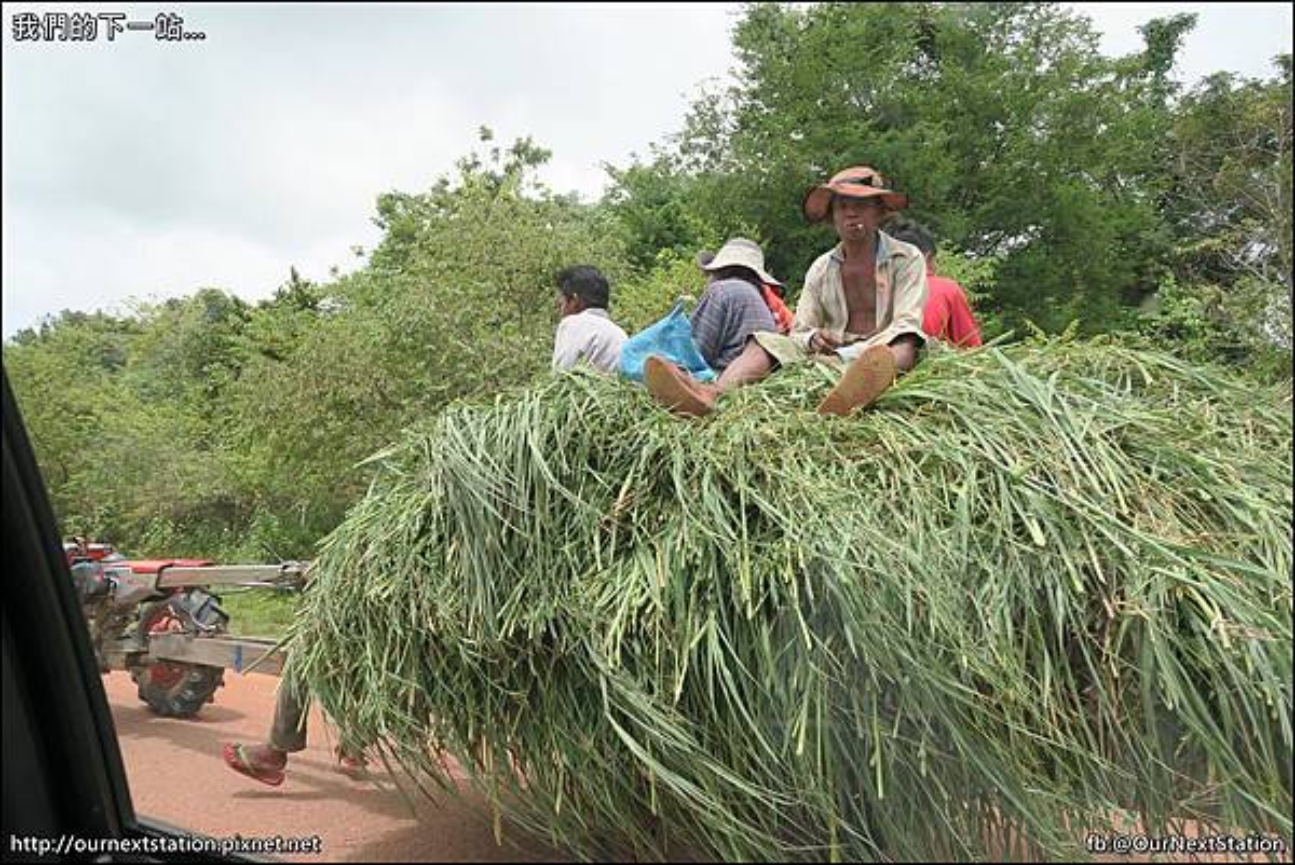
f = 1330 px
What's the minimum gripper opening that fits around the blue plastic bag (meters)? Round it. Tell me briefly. The width across the blue plastic bag works out to 0.3 m.
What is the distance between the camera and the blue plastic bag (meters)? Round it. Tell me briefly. From the lens, the blue plastic bag is about 4.8 m away.
